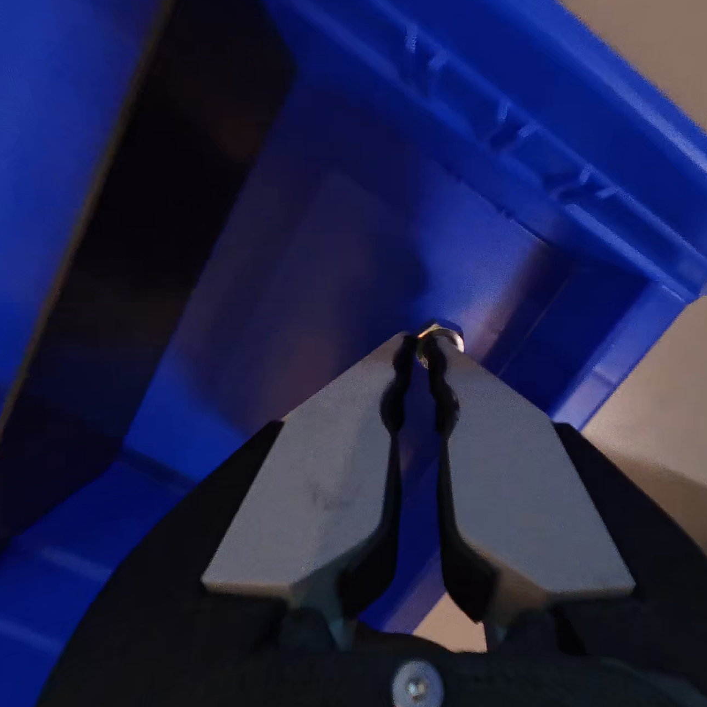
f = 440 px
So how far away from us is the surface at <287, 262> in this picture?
That's 0.19 metres.
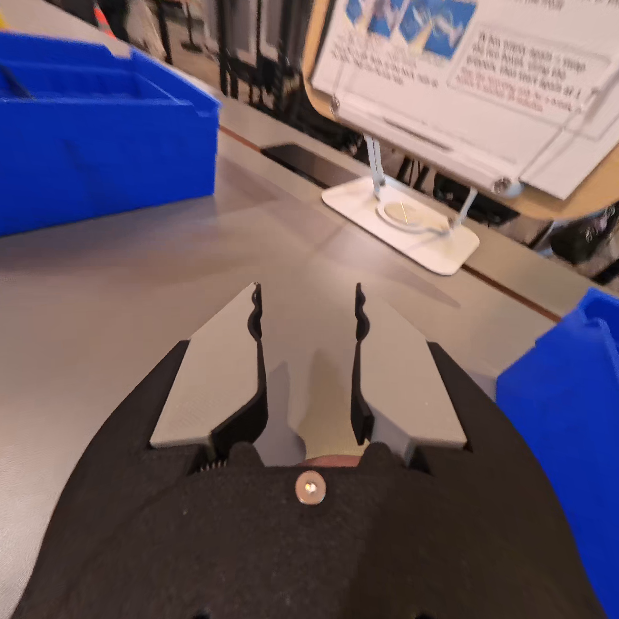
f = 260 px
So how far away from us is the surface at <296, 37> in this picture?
That's 0.67 metres.
